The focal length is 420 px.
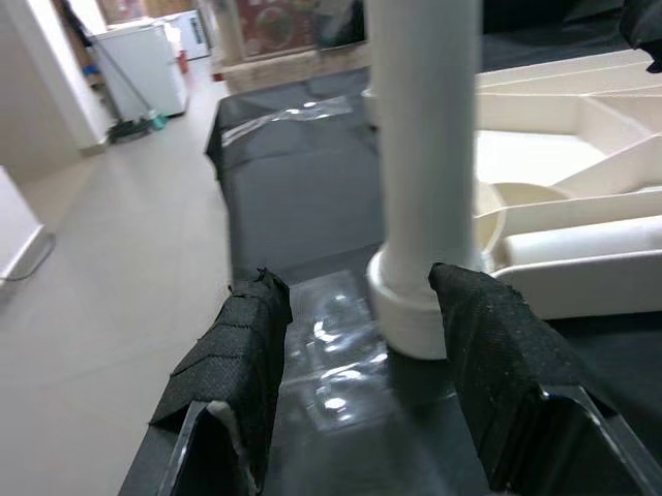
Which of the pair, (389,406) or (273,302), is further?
(389,406)

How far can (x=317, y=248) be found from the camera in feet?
0.912

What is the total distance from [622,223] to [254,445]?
0.195 meters

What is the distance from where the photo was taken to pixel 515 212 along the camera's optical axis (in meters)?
0.211

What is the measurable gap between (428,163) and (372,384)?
0.096 metres

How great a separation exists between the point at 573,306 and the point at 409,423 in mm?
91

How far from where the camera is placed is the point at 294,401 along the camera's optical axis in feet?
0.591

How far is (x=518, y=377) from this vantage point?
0.209 feet

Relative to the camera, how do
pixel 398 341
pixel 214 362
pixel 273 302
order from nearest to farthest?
pixel 214 362, pixel 273 302, pixel 398 341

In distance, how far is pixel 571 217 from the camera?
208 millimetres

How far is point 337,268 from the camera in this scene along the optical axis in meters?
0.256

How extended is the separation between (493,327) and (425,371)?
0.383 feet

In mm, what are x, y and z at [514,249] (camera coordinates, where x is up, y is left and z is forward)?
(-1, -86, 201)

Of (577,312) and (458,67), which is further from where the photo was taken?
(577,312)

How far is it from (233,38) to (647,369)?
3.602ft

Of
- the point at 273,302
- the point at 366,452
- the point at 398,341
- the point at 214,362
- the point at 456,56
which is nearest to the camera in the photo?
the point at 214,362

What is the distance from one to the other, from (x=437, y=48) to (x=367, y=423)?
0.137 metres

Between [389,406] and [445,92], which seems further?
[389,406]

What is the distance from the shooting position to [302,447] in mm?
162

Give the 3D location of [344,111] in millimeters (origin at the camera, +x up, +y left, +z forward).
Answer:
(171, -12, 525)

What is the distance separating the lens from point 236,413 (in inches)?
2.43

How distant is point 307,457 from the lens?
158mm

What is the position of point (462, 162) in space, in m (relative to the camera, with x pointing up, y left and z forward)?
(0.030, -0.044, 0.146)
